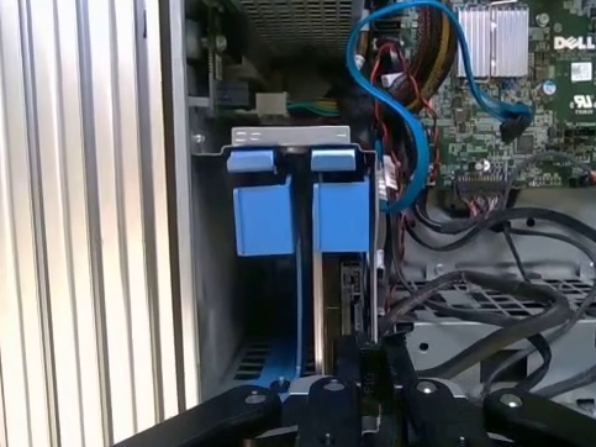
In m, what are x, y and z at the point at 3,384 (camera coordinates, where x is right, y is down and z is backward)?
(-0.212, 0.116, -0.366)

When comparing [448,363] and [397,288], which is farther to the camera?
[397,288]

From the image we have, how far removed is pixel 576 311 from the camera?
0.811 ft

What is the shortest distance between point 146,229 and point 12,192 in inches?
3.77

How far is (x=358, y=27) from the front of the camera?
20.6cm

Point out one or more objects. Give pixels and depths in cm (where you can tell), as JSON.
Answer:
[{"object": "disk", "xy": [343, 282], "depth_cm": 19.1}, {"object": "blue wire", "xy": [420, 142]}]

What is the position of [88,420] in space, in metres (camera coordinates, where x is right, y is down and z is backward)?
(-0.151, 0.142, -0.365)

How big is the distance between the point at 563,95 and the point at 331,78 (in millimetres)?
150

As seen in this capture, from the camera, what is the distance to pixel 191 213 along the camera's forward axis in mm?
182

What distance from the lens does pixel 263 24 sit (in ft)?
0.723

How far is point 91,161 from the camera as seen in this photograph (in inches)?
13.61

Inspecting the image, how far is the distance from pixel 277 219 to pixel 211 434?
10.0 centimetres

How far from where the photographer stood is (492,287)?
0.288 meters

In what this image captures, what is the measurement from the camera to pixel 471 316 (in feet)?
0.791

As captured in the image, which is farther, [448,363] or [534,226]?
[534,226]

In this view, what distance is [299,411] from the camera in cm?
10.7

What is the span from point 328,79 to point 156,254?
17.0cm

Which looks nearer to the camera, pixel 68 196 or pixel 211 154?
pixel 211 154
